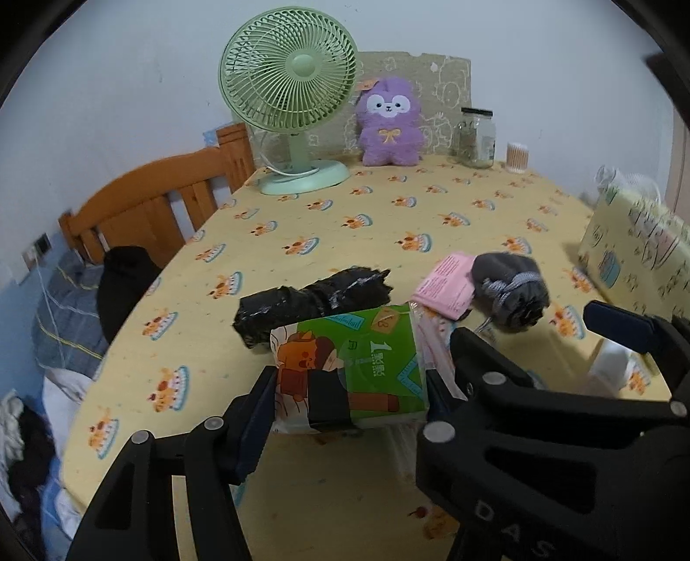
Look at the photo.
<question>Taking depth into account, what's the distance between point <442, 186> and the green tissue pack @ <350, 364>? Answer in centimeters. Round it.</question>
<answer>39 centimeters</answer>
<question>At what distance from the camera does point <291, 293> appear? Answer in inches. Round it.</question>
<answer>6 inches</answer>
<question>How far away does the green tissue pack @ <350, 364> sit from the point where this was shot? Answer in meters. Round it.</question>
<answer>0.11 meters</answer>
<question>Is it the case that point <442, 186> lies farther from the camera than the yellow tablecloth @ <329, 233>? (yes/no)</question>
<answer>yes</answer>
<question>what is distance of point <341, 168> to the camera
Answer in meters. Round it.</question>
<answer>0.48 meters</answer>
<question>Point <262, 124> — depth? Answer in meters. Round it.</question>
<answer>0.33 meters</answer>
